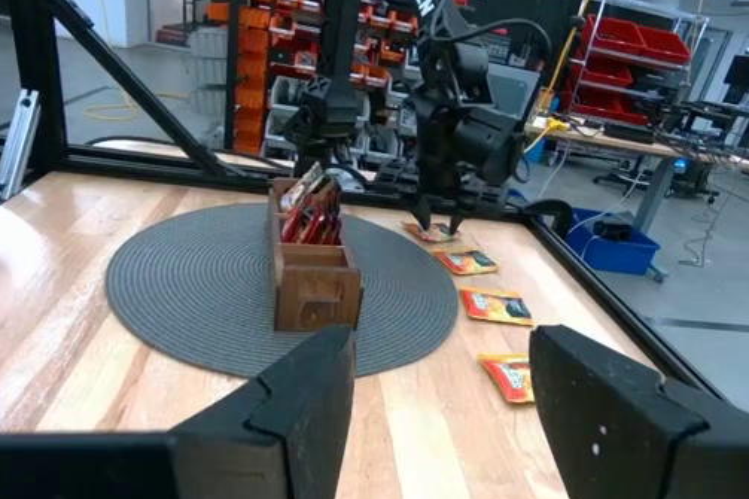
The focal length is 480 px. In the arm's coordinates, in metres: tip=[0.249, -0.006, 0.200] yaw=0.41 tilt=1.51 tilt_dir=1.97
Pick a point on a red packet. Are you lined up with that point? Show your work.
Red packet: at (507, 367)
Spot straight below the gripper: below the image
Offset right in the image ≈ 0.126 m
Offset up in the image ≈ 0.269 m
Image right, in the arm's axes = (cos(yaw), sin(yaw)) = (cos(0.41), sin(0.41)) = (0.917, 0.399)
Image up, in the arm's axes = (-sin(yaw), cos(yaw)) = (-0.399, 0.917)
Move = offset right × image right + offset up × image up = 0.126 × (0.917, 0.399) + 0.269 × (-0.399, 0.917) = (0.008, 0.297) m
Goal = tip + move = (0.249, -0.006) + (0.008, 0.297) = (0.257, 0.291) m
Distance to move = √(0.008² + 0.297²) = 0.297 m
Lined up (within 0.02 m)? 0.297 ≥ 0.02, so no
